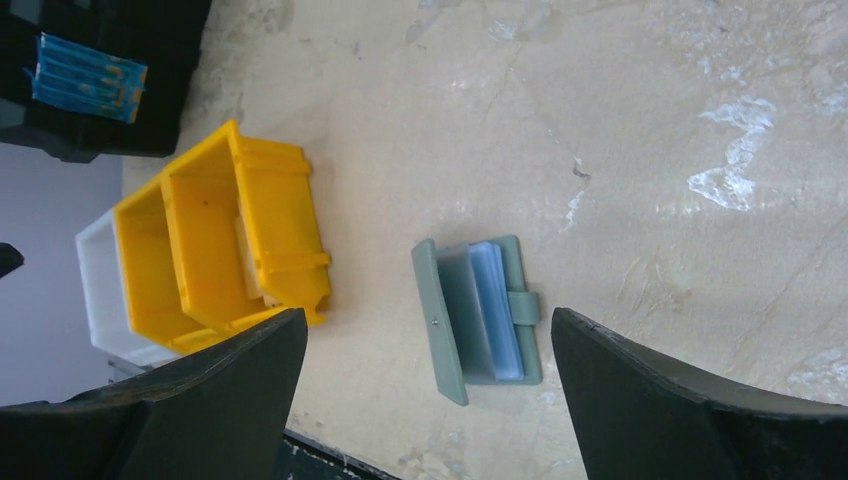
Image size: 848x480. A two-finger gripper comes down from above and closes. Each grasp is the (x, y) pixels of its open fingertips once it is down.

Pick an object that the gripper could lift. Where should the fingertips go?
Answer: [[418, 328], [478, 304]]

